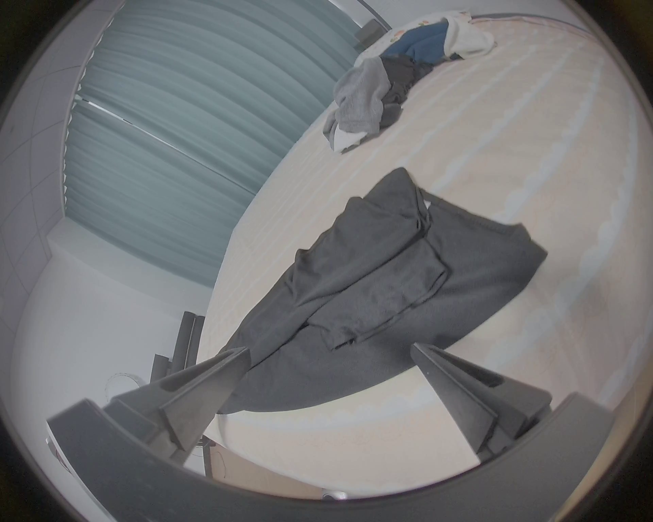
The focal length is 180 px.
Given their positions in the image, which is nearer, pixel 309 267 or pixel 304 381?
pixel 304 381

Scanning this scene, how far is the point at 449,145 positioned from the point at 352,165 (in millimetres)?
185

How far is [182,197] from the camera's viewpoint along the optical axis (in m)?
1.340

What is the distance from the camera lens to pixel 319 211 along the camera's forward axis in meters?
0.332

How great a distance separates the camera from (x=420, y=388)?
10.2 cm

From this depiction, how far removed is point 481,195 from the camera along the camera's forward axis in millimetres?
121

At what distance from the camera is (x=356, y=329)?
0.513 ft

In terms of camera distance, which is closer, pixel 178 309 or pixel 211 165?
pixel 211 165

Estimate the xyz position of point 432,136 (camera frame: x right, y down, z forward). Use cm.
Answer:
(14.7, -17.2, 18.9)

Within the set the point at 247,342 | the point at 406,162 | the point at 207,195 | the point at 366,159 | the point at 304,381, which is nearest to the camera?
the point at 304,381

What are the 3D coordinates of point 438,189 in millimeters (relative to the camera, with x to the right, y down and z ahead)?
(120, -76, 160)

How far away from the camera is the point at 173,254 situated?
1739 millimetres

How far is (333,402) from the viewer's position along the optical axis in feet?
0.480

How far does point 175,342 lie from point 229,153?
2151 mm

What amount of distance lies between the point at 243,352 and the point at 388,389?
0.115 meters

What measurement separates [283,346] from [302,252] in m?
0.141

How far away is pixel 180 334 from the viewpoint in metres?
1.596

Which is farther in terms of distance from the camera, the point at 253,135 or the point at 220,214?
the point at 220,214

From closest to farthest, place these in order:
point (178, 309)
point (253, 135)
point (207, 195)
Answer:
point (253, 135), point (207, 195), point (178, 309)

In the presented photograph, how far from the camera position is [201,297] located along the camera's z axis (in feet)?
6.786

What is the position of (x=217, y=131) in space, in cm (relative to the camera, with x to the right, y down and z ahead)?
(-84.6, -101.7, 104.3)

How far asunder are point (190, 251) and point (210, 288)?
0.678m

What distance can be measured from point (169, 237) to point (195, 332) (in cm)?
114.6
